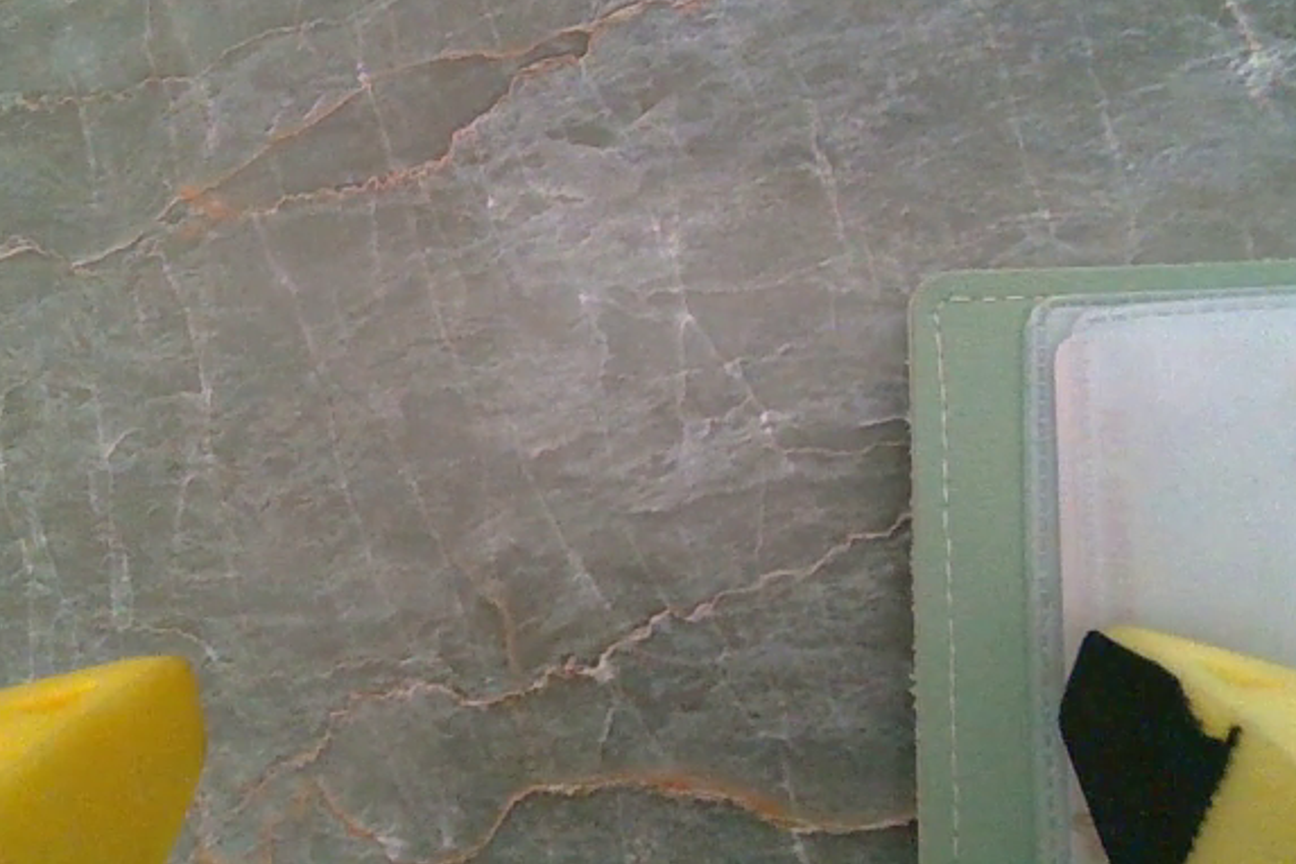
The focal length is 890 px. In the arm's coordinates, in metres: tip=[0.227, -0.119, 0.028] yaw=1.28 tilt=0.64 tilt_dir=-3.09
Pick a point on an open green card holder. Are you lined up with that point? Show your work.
Open green card holder: at (969, 575)
Where the gripper would land if lowered vertically: (677, 641)
Gap right in the image ≈ 0.036 m
Gap up in the image ≈ 0.009 m
Image right, in the arm's axes = (cos(yaw), sin(yaw)) = (cos(1.28), sin(1.28)) = (0.287, 0.958)
Image up, in the arm's axes = (-sin(yaw), cos(yaw)) = (-0.958, 0.287)
Move = gap right × image right + gap up × image up = 0.036 × (0.287, 0.958) + 0.009 × (-0.958, 0.287) = (0.002, 0.037) m
Goal = tip + move = (0.227, -0.119) + (0.002, 0.037) = (0.229, -0.082) m
Length of the move = √(0.002² + 0.037²) = 0.037 m
Lined up (within 0.02 m)? 0.037 ≥ 0.02, so no
